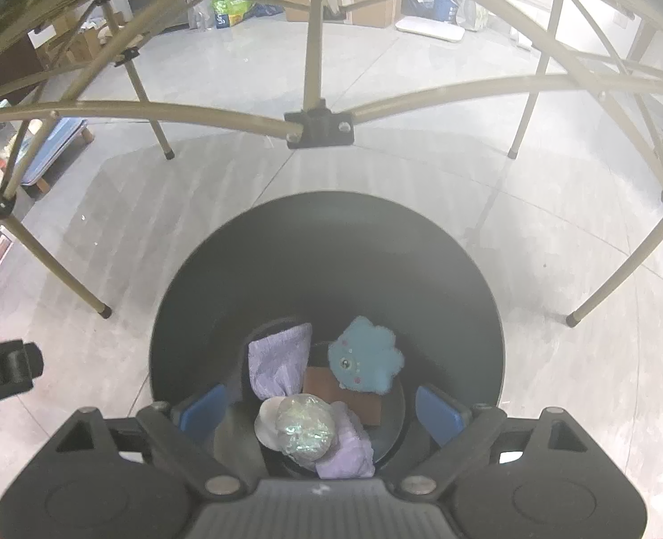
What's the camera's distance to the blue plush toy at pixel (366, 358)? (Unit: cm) 37.1 centimetres from the camera.
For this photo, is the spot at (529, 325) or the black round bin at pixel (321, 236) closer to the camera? Pretty sure it's the black round bin at pixel (321, 236).
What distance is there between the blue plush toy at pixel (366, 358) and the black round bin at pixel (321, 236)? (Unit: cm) Estimated: 16.6 centimetres.
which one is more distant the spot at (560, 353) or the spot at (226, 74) Farther: the spot at (226, 74)
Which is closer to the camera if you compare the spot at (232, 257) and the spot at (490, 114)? The spot at (232, 257), by the look of it.
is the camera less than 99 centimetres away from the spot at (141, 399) yes
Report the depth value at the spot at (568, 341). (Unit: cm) Somewhere near 44.9 centimetres.
